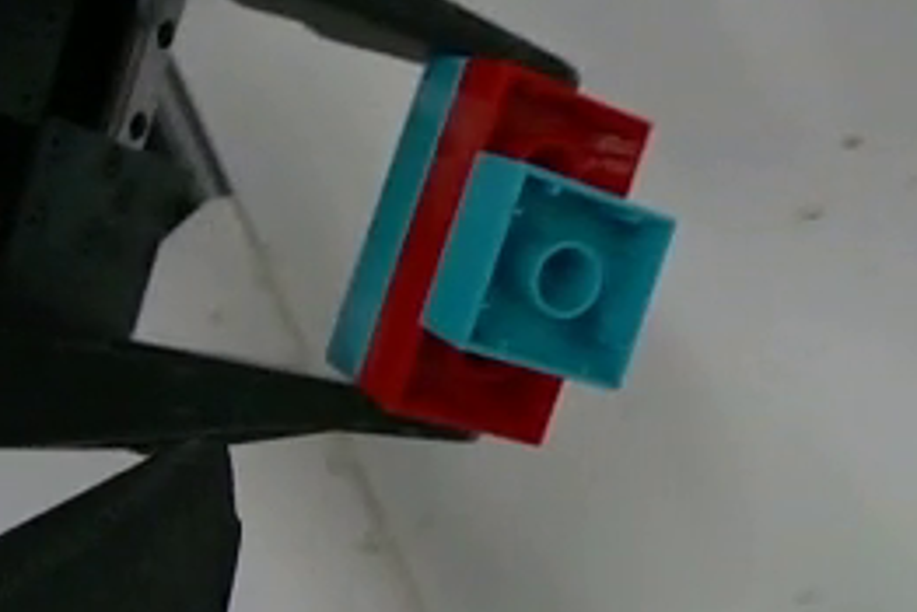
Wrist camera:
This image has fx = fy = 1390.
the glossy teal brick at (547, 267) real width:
4cm
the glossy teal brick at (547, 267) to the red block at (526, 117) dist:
3cm
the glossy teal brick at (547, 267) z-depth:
24cm
